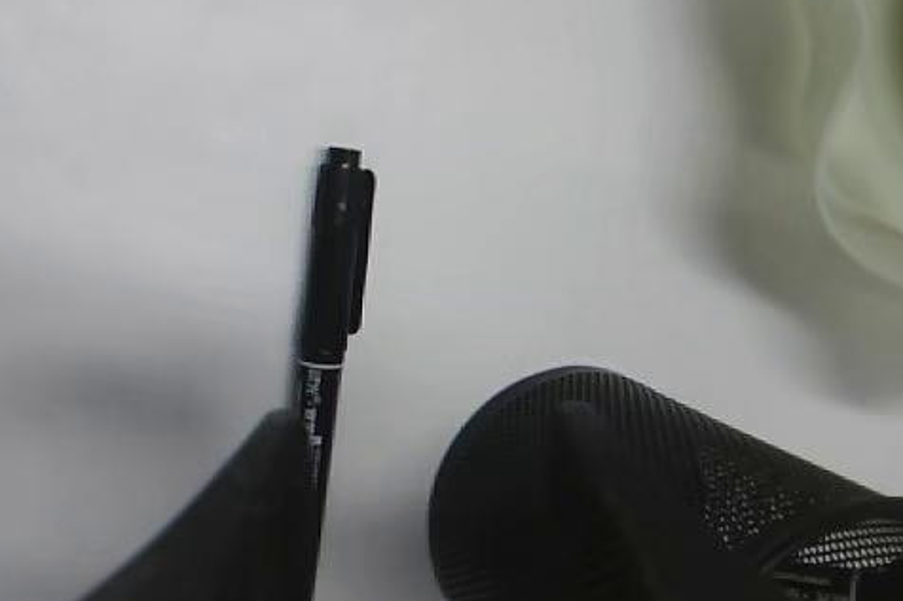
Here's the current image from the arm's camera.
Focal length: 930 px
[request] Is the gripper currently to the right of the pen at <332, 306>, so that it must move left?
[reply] Yes.
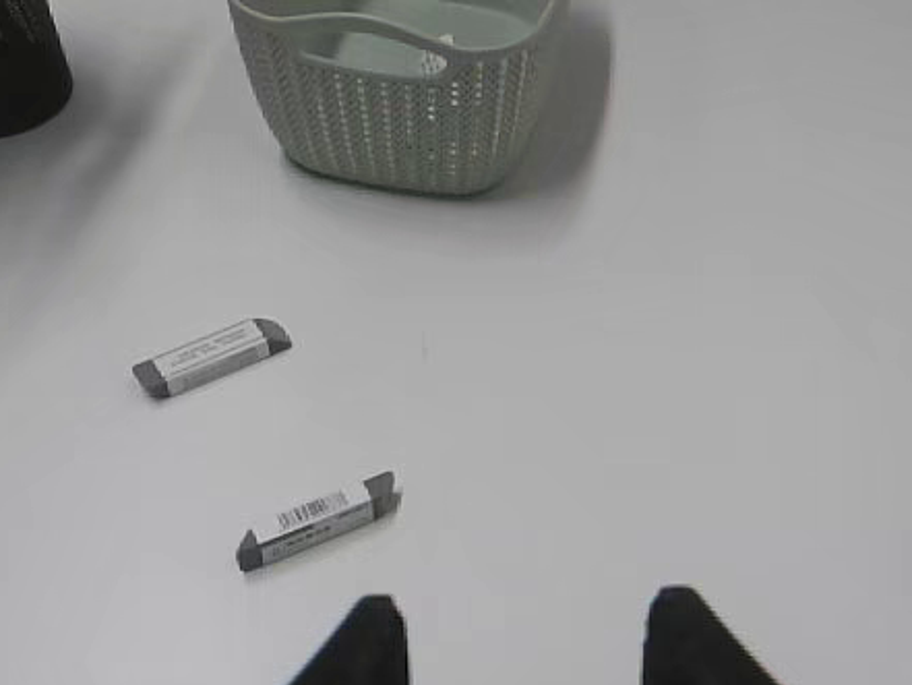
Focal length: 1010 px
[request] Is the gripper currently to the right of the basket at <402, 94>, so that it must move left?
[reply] Yes.
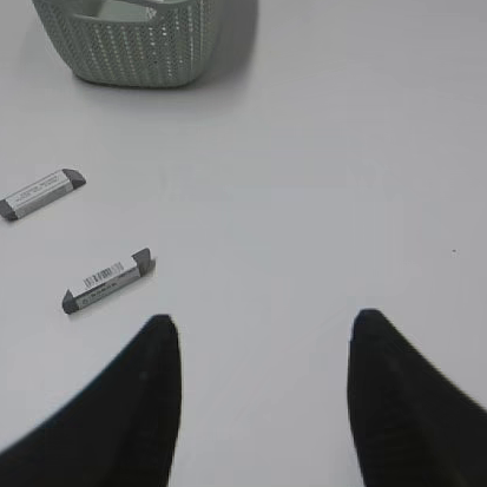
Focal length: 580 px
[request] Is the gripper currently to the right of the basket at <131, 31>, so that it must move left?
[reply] Yes.
